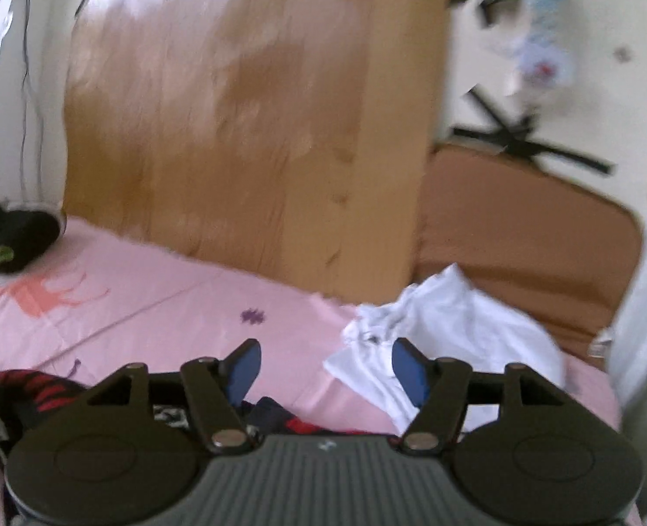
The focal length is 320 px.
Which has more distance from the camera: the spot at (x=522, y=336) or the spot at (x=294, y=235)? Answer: the spot at (x=294, y=235)
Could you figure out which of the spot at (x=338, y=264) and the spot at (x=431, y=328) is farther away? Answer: the spot at (x=338, y=264)
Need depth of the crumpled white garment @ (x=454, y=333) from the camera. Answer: 0.291 m
